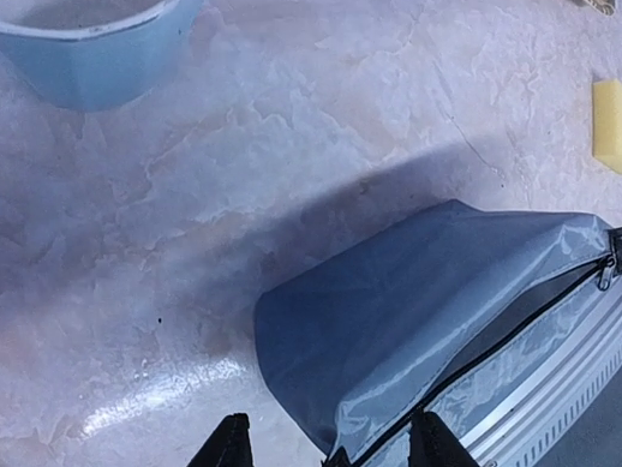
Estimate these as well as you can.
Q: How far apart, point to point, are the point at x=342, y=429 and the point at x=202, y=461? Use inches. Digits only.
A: 2.8
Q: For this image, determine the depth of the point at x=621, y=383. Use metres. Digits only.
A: 0.399
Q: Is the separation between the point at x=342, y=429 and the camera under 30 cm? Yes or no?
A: yes
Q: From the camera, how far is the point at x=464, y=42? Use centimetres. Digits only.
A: 27.6
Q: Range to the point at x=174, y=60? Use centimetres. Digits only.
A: 19.7
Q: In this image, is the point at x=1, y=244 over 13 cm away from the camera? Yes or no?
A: yes
